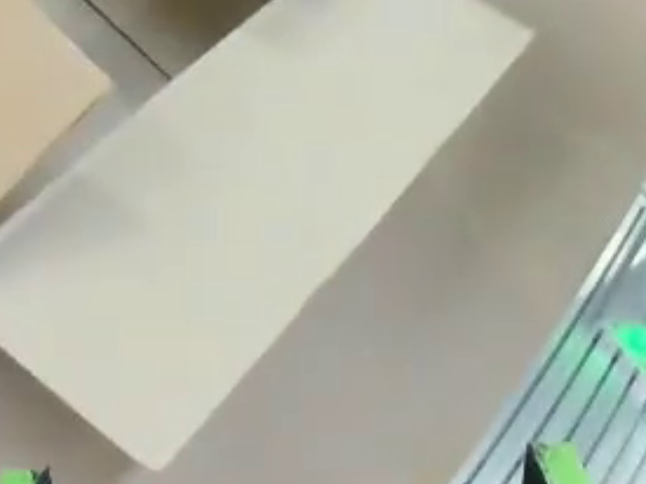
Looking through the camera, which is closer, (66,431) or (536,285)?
(66,431)

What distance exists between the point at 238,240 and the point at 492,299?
0.877 ft

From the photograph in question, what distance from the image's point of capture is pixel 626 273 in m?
0.861

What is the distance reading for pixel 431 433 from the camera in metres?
0.546

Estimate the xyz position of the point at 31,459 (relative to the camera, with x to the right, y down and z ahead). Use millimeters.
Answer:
(-156, 119, 434)

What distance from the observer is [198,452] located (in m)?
0.476

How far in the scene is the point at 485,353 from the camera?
1.911ft

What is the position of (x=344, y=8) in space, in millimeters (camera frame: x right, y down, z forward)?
(14, -135, 482)

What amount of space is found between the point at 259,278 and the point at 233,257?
16 millimetres

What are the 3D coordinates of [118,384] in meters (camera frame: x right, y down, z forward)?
(-0.084, 0.059, 0.342)

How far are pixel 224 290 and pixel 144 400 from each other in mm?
62

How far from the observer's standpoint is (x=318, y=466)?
50.4cm

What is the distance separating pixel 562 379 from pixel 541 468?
0.689m

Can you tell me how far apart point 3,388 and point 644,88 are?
61.7 centimetres

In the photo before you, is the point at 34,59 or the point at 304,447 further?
the point at 304,447

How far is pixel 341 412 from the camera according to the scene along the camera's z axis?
523 millimetres

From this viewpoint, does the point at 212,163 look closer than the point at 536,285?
Yes

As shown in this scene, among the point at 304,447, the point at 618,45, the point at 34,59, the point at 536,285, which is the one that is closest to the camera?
the point at 34,59

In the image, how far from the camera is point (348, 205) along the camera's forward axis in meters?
0.408

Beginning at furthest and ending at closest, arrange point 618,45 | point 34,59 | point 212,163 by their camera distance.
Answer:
1. point 618,45
2. point 212,163
3. point 34,59

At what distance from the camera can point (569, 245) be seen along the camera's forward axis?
25.55 inches

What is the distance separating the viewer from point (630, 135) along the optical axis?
72.6 centimetres

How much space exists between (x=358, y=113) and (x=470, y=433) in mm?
242
